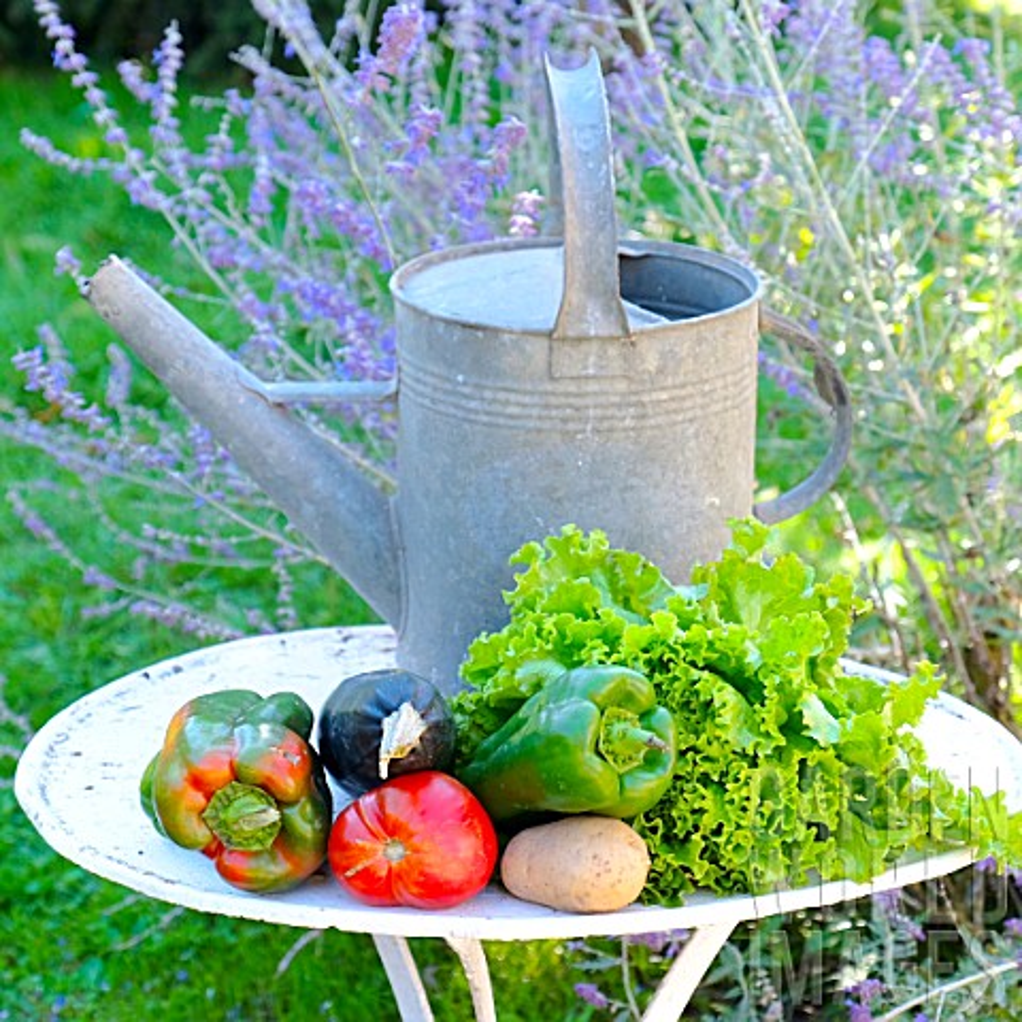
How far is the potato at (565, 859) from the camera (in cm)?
167.5
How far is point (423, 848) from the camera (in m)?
1.683
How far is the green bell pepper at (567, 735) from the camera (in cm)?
168.4
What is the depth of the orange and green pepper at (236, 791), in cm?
170.4
